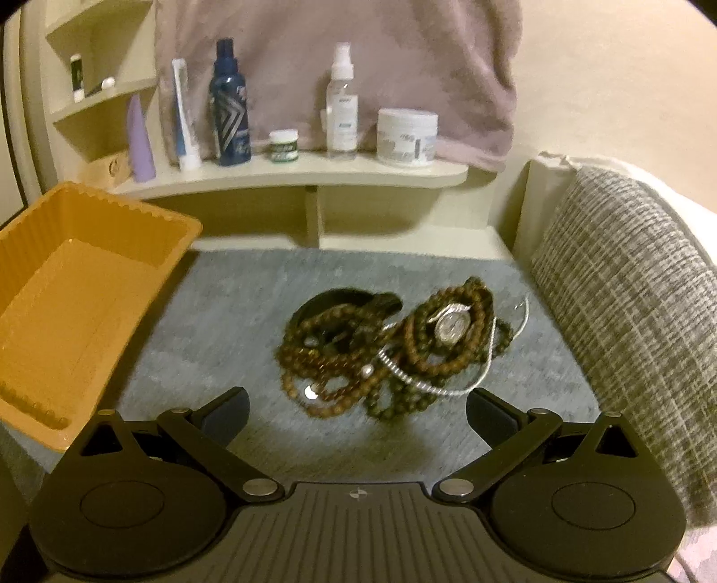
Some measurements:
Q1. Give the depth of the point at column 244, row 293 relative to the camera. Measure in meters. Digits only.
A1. 0.304

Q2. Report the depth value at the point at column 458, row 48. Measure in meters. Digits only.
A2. 0.268

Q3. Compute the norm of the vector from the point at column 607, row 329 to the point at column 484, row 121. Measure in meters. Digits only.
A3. 0.263

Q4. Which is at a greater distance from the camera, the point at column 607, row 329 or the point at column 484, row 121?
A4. point at column 484, row 121

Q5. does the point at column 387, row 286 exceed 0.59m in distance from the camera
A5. nope

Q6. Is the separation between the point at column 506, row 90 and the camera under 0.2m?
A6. nope

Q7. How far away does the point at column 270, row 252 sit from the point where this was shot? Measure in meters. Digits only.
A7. 0.355

